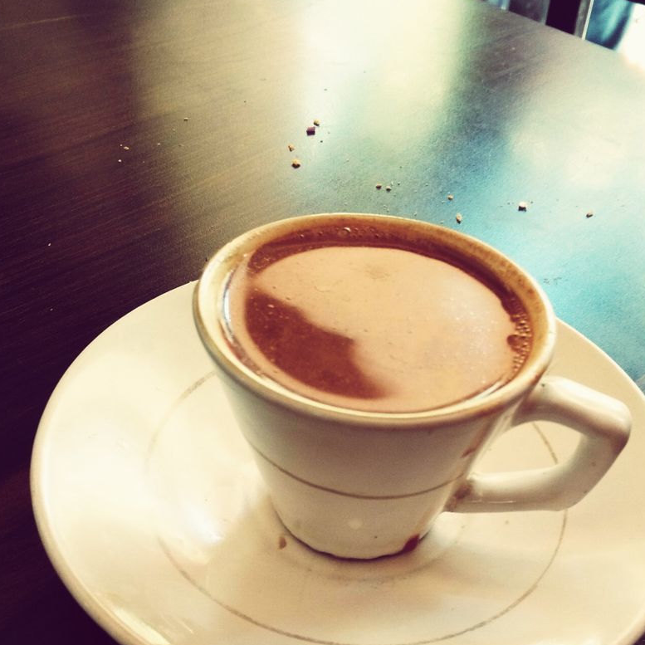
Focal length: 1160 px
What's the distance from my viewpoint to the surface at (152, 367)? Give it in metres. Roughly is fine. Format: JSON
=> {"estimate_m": 0.26}
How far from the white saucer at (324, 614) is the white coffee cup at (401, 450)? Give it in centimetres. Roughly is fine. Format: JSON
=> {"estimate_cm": 4}
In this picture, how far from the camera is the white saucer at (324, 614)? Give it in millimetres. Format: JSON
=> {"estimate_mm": 218}
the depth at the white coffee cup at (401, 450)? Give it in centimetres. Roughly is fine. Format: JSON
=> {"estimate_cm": 20}
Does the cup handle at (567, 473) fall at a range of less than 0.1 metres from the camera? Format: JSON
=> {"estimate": false}
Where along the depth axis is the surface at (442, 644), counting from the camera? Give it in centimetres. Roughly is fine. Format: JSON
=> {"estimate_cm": 21}
